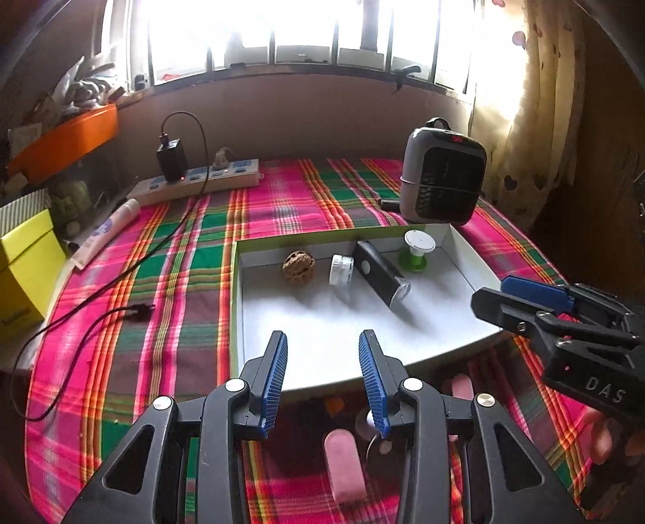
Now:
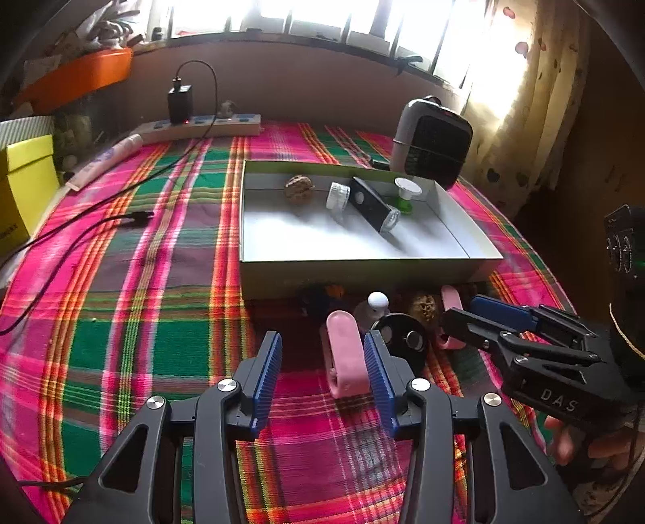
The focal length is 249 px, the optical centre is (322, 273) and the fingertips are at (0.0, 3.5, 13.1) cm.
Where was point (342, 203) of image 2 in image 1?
[347, 278]
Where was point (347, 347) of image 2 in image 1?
[344, 467]
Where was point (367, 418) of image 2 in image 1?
[367, 512]
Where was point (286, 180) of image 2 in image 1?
[283, 257]
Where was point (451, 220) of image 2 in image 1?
[470, 271]
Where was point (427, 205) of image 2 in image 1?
[443, 252]
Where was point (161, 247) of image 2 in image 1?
[165, 348]
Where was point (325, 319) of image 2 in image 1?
[323, 440]
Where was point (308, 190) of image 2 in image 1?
[307, 270]
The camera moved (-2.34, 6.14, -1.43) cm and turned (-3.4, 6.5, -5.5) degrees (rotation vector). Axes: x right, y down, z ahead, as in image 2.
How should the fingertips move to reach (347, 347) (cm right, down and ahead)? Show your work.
In image 1: (344, 467)
Lens distortion: too large to triangulate
Estimated depth ≈ 12.7 cm
Right of the camera = (x - centre x) × depth / focal length = (347 - 322) × 12.7 / 249 = 1.3 cm
Down from the camera = (y - centre y) × depth / focal length = (347 - 273) × 12.7 / 249 = 3.8 cm
From the fingertips = (right, down, depth) - fingertips = (1.3, 3.8, 12.7) - (0.0, 3.5, 13.1) = (1.3, 0.3, -0.4) cm
Between the fingers? yes
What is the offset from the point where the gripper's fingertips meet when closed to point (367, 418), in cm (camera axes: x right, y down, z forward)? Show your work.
In image 1: (367, 512)
Lens distortion: too large to triangulate
Estimated depth ≈ 12.2 cm
Right of the camera ≈ 2.6 cm
Down from the camera ≈ 8.2 cm
From the fingertips = (right, down, depth) - fingertips = (2.6, 8.2, 12.2) - (0.0, 3.5, 13.1) = (2.6, 4.7, -0.9) cm
Between the fingers? no
